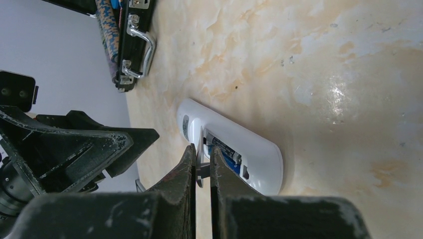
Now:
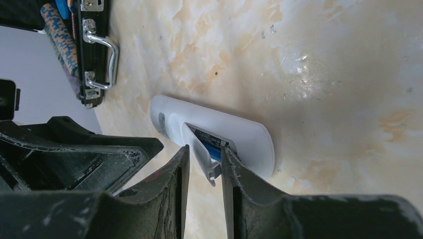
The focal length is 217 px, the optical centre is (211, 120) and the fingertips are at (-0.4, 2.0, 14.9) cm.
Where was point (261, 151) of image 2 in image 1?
[270, 168]
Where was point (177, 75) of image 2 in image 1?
[202, 80]
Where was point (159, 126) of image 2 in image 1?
[182, 127]
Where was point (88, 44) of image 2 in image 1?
[129, 36]
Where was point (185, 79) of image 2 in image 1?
[208, 86]
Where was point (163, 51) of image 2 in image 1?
[194, 56]
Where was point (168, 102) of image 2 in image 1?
[194, 106]
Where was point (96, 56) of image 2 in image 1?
[135, 47]
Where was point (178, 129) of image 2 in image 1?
[198, 133]
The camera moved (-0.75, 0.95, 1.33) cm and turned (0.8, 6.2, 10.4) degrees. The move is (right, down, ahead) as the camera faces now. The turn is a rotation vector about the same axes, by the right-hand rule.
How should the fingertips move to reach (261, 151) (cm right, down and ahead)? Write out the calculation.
Match in image 1: (270, 168)
Lens distortion: small
Without the rotation = (270, 168) rotated by (-0.8, -6.2, -10.4) degrees = (253, 161)
Disparity in y = 161 - 151 = 10 px
Pixels from centre = 161 - 120 = 41 px
Depth = (focal length · move down - pixels from centre · move ahead) / disparity = (217 · 0.95 - 41 · 1.33) / 10 = (206.15 - 54.53) / 10 = 151.62 / 10 = 15.2 cm
Right of the camera = (x - centre x) · depth / focal length = (261 - 211) · 15.2 / 217 = 3.5 cm
Down from the camera = (y - centre y) · depth / focal length = (151 - 120) · 15.2 / 217 = 2.2 cm
From the fingertips = (right, down, depth) - fingertips = (3.5, 2.2, 15.2) - (-0.4, 2.0, 14.9) = (3.9, 0.2, 0.3) cm
Between the fingers? maybe
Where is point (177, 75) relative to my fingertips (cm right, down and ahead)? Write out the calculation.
Match in image 1: (202, 80)
Lens distortion: small
Without the rotation = (202, 80) rotated by (-0.8, -6.2, -10.4) degrees = (172, 87)
Disparity in y = 87 - 75 = 12 px
Pixels from centre = 87 - 120 = -33 px
Depth = (focal length · move down - pixels from centre · move ahead) / disparity = (217 · 0.95 - (-33) · 1.33) / 12 = (206.15 - (-43.89)) / 12 = 250.04 / 12 = 20.8 cm
Right of the camera = (x - centre x) · depth / focal length = (177 - 211) · 20.8 / 217 = -3.3 cm
Down from the camera = (y - centre y) · depth / focal length = (75 - 120) · 20.8 / 217 = -4.3 cm
From the fingertips = (right, down, depth) - fingertips = (-3.3, -4.3, 20.8) - (-0.4, 2.0, 14.9) = (-2.9, -6.3, 5.9) cm
Between the fingers? no
